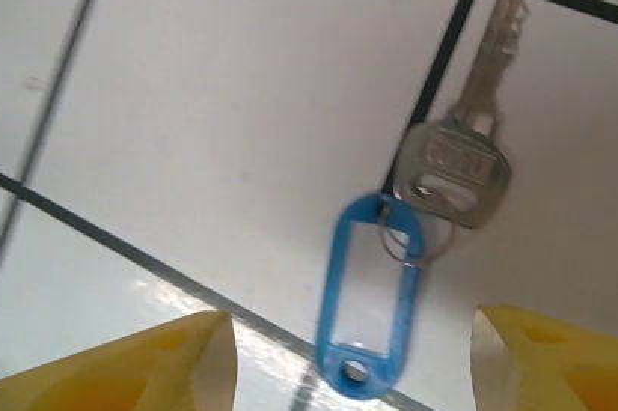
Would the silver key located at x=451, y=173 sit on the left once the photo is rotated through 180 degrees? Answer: yes
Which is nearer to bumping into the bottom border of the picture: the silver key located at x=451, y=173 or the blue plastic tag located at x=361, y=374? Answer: the blue plastic tag
